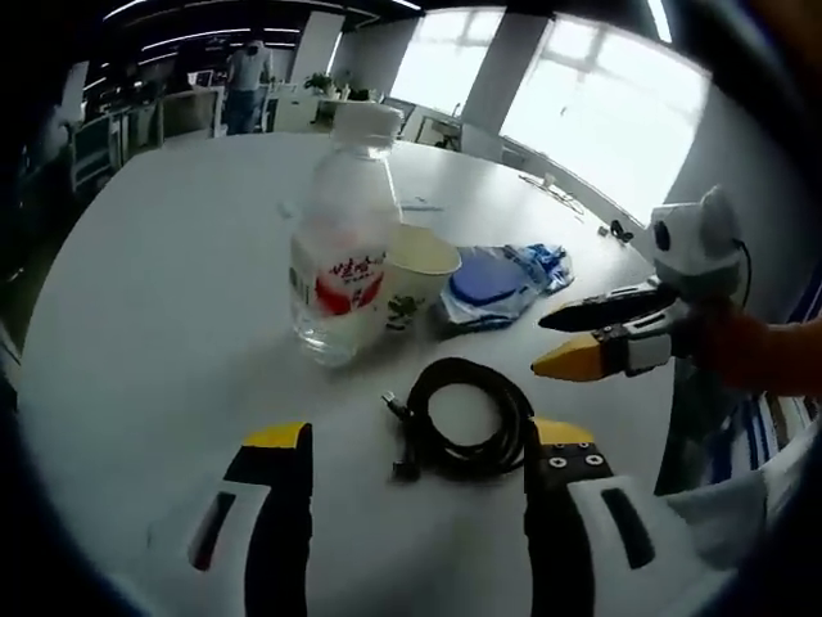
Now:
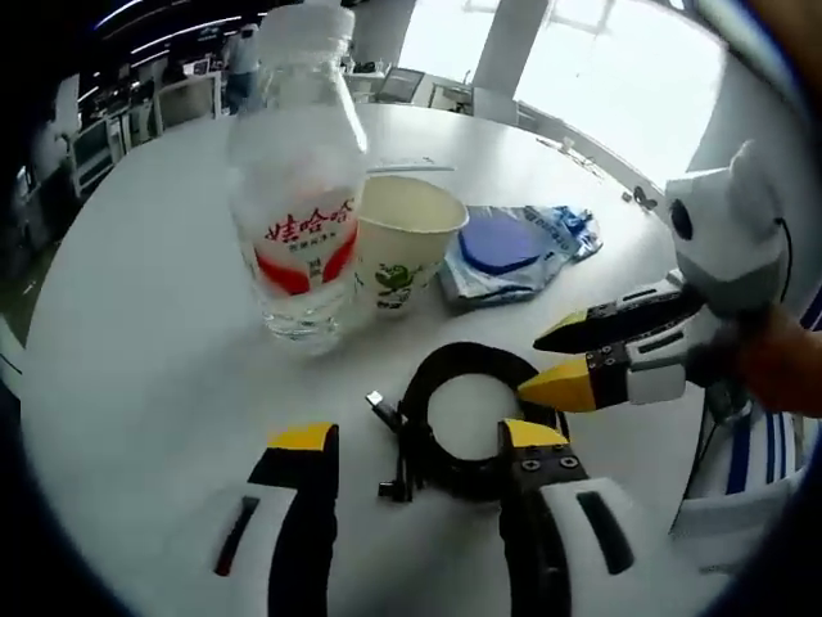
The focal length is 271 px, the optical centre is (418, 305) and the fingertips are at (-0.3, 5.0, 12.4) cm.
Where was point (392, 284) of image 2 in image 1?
[401, 311]
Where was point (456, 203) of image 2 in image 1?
[452, 249]
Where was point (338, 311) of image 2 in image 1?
[359, 330]
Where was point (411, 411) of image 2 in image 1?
[416, 408]
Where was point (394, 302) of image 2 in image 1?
[400, 325]
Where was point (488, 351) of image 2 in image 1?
[473, 366]
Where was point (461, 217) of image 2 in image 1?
[456, 261]
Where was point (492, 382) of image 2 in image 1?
[476, 390]
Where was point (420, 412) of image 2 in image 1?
[422, 409]
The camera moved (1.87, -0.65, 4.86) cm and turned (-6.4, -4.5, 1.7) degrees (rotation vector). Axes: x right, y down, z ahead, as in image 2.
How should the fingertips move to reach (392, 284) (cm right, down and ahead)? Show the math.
Match in image 1: (401, 311)
Lens distortion: small
With the camera's turn undone = (401, 311) rotated by (6.4, 4.5, -1.7) degrees = (422, 281)
Disparity in x = 422 - 392 = 30 px
Pixels from centre = 422 - 418 = 4 px
Depth = (focal length × move right - pixels from centre × move ahead) / disparity = (271 × 1.87 - 4 × 4.86) / 30 = (506.77 - 19.44) / 30 = 487.33 / 30 = 16.2 cm
Right of the camera = (x - centre x) × depth / focal length = (392 - 418) × 16.2 / 271 = -1.6 cm
Down from the camera = (y - centre y) × depth / focal length = (284 - 305) × 16.2 / 271 = -1.3 cm
Offset = (right, down, depth) - fingertips = (-1.6, -1.3, 16.2) - (-0.3, 5.0, 12.4) = (-1.3, -6.3, 3.8) cm
Between the fingers? no
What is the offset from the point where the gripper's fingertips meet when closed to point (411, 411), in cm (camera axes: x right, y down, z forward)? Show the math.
Match in image 1: (416, 408)
Lens distortion: small
With the camera's turn undone = (416, 408) rotated by (6.4, 4.5, -1.7) degrees = (440, 375)
Disparity in y = 375 - 411 = -36 px
Pixels from centre = 375 - 305 = 70 px
Depth = (focal length × move down - pixels from centre × move ahead) / disparity = (271 × (-0.65) - 70 × 4.86) / (-36) = (-176.15 - 340.2) / (-36) = -516.35 / (-36) = 14.3 cm
Right of the camera ≈ -0.4 cm
Down from the camera ≈ 5.9 cm
Offset = (right, down, depth) - fingertips = (-0.4, 5.9, 14.3) - (-0.3, 5.0, 12.4) = (-0.1, 0.9, 1.9) cm
Between the fingers? no
